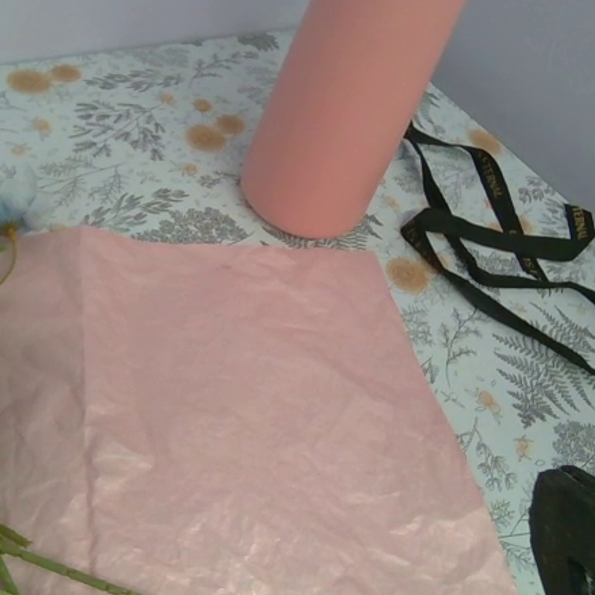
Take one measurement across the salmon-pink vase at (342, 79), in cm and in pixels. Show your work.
Physical size: about 10.5 cm
Edge pixels: (287, 56), (414, 111)
Apparent size = sqrt((414 - 287)^2 + (111 - 56)^2) = 138 px
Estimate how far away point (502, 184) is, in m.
0.661
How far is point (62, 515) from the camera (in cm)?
33.5
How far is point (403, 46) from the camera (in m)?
0.394
